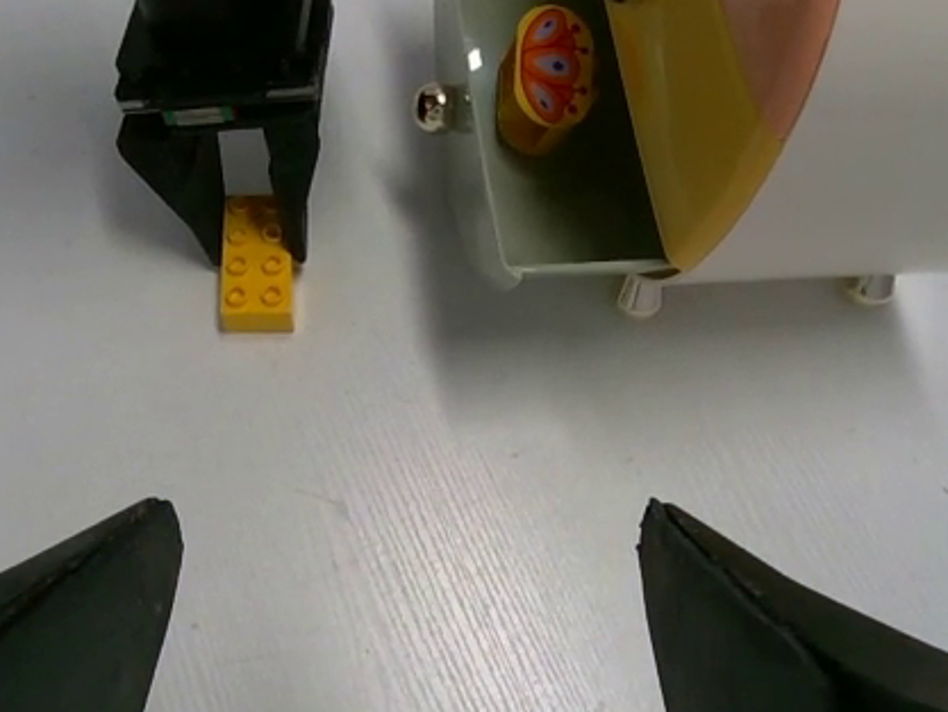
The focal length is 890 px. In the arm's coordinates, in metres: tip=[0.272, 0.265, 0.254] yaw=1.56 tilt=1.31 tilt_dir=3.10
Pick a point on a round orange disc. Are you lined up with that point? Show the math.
Round orange disc: pixel (542, 76)
Going straight down, the gripper lands at: (356, 701)
Gap right in the picture ≈ 0.071 m
Gap up in the picture ≈ 0.276 m
Picture right, in the arm's axes = (cos(yaw), sin(yaw)) = (cos(1.56), sin(1.56)) = (0.011, 1.000)
Picture up, in the arm's axes = (-sin(yaw), cos(yaw)) = (-1.000, 0.011)
Move = gap right · picture right + gap up · picture up = 0.071 · (0.011, 1.000) + 0.276 · (-1.000, 0.011) = (-0.275, 0.074) m
New position = tip + move = (0.272, 0.265) + (-0.275, 0.074) = (-0.003, 0.339) m
Length of the move = √((-0.275)² + 0.074²) = 0.285 m
Lined up (within 0.02 m)? 0.285 ≥ 0.02, so no
